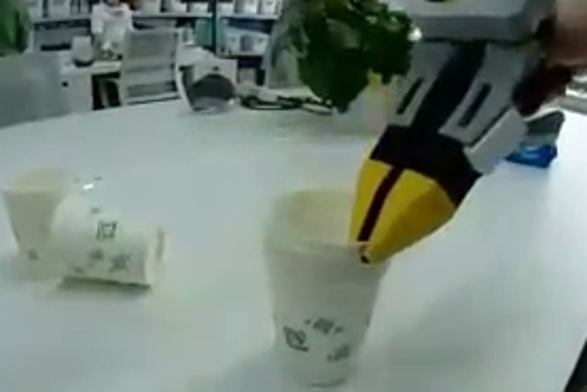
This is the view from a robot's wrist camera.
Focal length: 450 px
Prompt: Suppose the paper cup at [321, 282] and the potted plant were shifted, keeping their distances from the camera, so it looked straight through both. Which would be at the back, the paper cup or the potted plant?
a) the potted plant
b) the paper cup
Response: a)

Prompt: If the photo were a map with north at the top, would the paper cup be north of the potted plant?
a) yes
b) no
Response: b)

